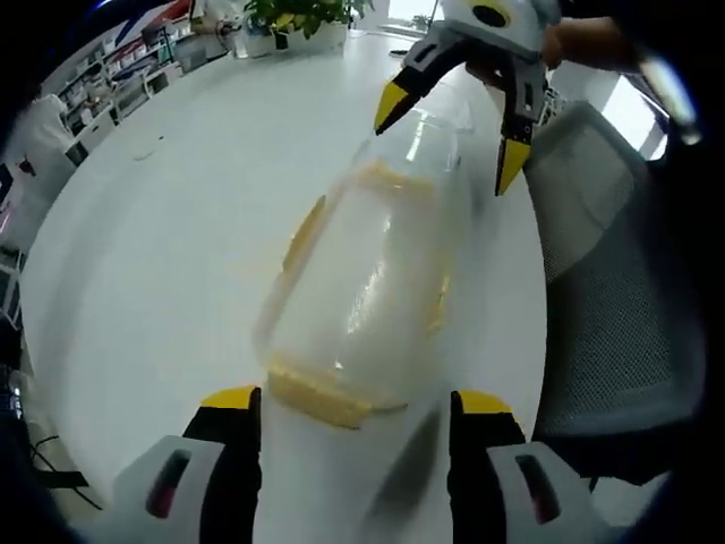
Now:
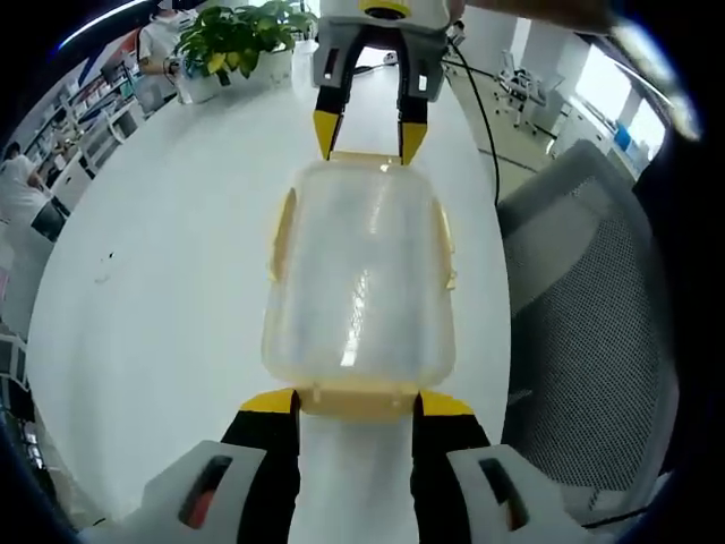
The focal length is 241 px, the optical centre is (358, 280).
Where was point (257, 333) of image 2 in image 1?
[319, 163]
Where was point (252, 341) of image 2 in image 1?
[312, 167]
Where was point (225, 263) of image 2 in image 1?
[293, 127]
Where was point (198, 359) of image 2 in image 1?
[249, 181]
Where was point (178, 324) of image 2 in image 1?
[233, 162]
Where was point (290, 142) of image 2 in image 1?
[349, 79]
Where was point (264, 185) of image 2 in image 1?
[329, 95]
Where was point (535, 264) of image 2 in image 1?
[548, 187]
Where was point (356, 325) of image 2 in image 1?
[418, 144]
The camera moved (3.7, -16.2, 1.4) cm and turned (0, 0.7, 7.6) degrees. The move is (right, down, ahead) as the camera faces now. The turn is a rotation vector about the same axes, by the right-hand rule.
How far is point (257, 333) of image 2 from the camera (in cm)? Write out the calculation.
Match in image 1: (319, 163)
Lens distortion: too large to triangulate
Estimated depth ≈ 20.7 cm
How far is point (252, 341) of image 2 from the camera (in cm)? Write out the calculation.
Match in image 1: (312, 167)
Lens distortion: too large to triangulate
Estimated depth ≈ 20.4 cm
